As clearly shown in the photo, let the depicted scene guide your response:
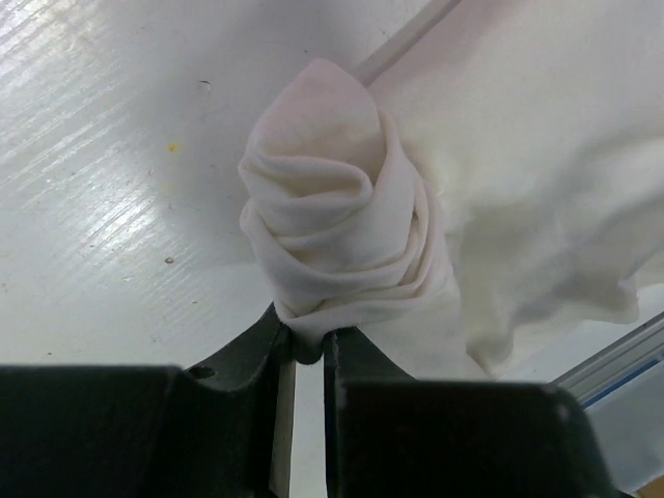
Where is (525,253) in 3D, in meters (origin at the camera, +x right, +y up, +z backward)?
(0.095, -0.001, -0.198)

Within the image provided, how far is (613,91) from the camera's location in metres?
0.157

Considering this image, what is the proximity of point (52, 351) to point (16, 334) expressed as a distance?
14mm

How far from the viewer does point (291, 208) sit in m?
0.115

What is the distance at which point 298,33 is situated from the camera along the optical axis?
118 mm

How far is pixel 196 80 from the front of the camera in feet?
0.382

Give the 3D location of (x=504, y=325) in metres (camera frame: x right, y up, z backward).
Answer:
(0.097, -0.041, -0.224)

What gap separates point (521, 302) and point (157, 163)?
0.193 m

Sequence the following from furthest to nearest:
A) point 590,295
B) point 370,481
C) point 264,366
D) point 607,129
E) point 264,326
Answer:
point 590,295 → point 607,129 → point 264,326 → point 264,366 → point 370,481

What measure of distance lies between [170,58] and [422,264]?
99 millimetres

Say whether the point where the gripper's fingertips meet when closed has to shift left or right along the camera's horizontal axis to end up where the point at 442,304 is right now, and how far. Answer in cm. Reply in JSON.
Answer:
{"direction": "right", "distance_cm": 5.3}

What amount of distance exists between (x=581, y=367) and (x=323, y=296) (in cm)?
29.1

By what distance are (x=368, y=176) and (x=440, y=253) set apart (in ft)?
0.140

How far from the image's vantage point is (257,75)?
12.1 centimetres

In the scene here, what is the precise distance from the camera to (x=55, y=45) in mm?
101

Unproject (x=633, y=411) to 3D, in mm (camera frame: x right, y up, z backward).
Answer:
(316, -166, -418)

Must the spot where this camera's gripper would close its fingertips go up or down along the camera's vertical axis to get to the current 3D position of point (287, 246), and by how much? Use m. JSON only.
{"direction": "up", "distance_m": 0.019}

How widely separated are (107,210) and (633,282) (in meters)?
0.257

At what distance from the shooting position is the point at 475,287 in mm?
204

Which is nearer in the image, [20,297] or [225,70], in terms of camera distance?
[225,70]

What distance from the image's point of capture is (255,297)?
0.171 metres

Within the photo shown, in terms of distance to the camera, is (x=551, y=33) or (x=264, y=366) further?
(x=551, y=33)

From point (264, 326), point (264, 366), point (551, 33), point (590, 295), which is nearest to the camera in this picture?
point (264, 366)

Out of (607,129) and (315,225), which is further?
(607,129)

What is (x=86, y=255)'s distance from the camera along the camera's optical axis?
137mm

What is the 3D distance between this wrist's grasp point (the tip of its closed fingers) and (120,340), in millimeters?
81

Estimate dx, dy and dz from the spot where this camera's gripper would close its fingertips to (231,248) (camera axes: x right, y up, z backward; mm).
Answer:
(-31, 19, -4)
